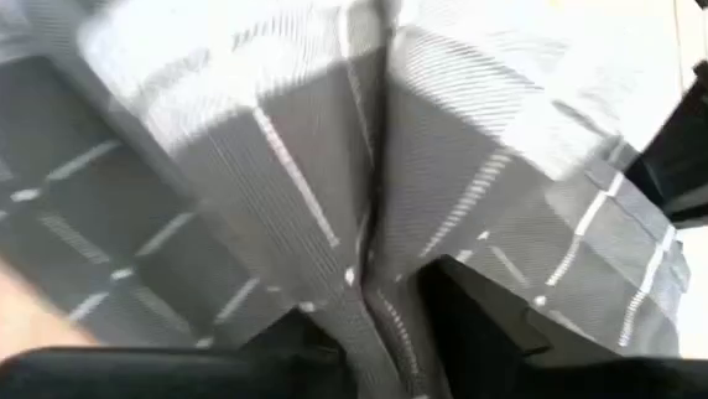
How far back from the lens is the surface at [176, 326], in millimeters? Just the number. 124
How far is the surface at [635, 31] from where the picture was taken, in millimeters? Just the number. 265
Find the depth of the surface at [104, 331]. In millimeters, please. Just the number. 118
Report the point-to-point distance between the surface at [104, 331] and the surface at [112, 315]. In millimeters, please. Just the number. 5
